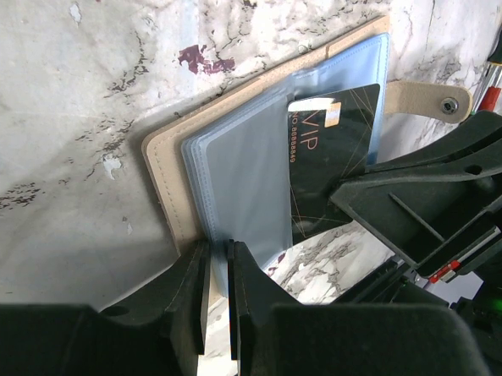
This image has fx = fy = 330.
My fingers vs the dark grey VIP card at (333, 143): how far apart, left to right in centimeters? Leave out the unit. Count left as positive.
-5.7

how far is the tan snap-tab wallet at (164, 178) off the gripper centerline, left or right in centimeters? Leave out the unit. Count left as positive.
1.9

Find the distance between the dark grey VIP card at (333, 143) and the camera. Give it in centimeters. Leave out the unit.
16.7

